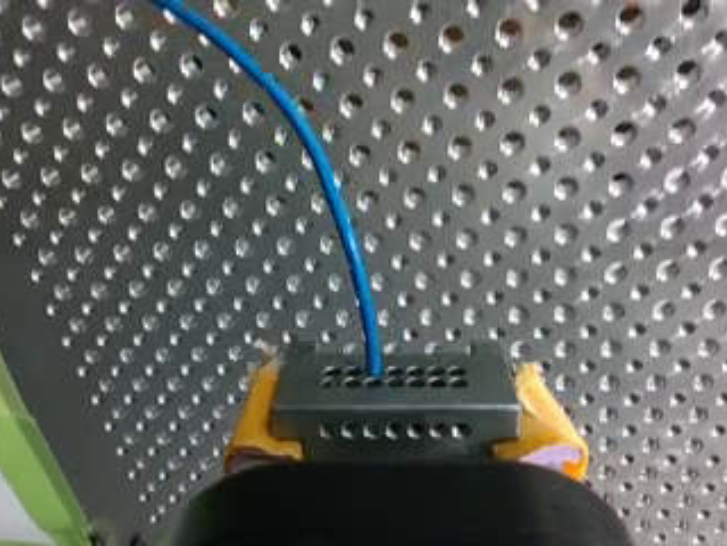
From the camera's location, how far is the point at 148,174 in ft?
0.98

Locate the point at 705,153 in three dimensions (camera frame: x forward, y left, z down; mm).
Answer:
(254, -127, -44)

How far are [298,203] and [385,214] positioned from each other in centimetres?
3.7

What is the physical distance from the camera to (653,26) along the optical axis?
232 mm

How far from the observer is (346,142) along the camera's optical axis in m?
0.27

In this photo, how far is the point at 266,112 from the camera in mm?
273

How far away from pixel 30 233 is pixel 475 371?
27.4cm

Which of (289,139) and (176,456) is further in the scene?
(176,456)

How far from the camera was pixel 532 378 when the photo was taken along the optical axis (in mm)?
126

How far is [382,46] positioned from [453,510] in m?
0.21

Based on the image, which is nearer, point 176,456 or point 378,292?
point 378,292

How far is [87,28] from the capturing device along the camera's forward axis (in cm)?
26.8

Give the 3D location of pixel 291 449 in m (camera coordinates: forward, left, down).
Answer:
(0.115, 0.012, 0.030)

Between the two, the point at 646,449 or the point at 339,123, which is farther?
the point at 646,449

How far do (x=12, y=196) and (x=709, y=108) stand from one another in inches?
11.54

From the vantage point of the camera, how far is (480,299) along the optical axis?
0.30m

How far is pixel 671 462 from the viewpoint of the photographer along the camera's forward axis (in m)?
0.34
